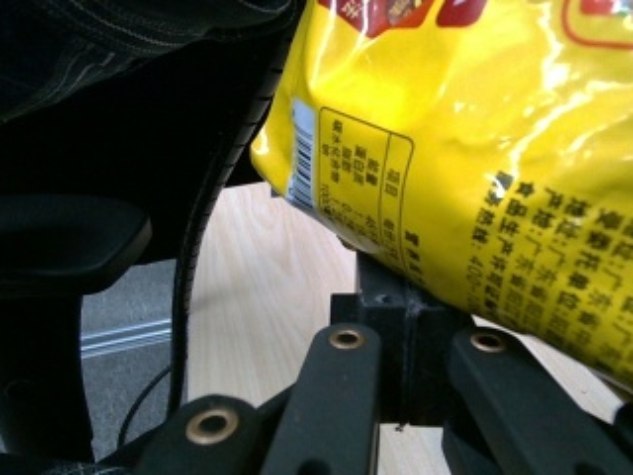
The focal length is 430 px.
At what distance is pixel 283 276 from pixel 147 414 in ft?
2.684

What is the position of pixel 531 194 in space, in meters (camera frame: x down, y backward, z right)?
(-0.007, -0.072, 0.037)

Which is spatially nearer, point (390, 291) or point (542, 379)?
point (542, 379)

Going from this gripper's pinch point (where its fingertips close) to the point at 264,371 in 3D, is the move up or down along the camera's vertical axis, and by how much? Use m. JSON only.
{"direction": "down", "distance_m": 0.067}

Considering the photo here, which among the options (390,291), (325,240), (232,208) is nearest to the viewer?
(390,291)

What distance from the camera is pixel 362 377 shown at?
2.56 inches

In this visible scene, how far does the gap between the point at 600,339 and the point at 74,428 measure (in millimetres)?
435

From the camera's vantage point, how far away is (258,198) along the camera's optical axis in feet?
1.329

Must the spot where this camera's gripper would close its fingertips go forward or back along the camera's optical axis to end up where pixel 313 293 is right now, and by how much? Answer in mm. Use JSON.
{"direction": "forward", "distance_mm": 178}

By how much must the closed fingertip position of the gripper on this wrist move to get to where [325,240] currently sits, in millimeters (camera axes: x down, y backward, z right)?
(-4, -229, -10)

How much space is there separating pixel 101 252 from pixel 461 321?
25.2cm

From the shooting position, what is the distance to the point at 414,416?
8.5 centimetres

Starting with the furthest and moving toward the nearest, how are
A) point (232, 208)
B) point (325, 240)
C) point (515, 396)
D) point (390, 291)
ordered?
point (232, 208)
point (325, 240)
point (390, 291)
point (515, 396)

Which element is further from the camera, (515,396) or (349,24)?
(349,24)

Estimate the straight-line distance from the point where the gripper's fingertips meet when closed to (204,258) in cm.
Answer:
24.7

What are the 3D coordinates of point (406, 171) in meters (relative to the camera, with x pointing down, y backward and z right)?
(-0.014, -0.089, 0.019)

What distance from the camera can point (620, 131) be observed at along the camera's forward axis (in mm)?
64

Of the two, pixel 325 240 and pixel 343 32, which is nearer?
pixel 343 32

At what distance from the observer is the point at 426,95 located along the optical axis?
0.086 meters

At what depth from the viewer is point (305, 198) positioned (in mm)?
118

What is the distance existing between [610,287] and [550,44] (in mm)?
44

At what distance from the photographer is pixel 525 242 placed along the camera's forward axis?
2.92 inches

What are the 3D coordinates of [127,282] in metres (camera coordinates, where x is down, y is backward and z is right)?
(0.137, -1.366, -0.576)

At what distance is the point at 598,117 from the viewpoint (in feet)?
0.218

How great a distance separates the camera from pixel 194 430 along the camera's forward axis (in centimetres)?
5.8

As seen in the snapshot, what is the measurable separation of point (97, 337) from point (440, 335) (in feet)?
4.172
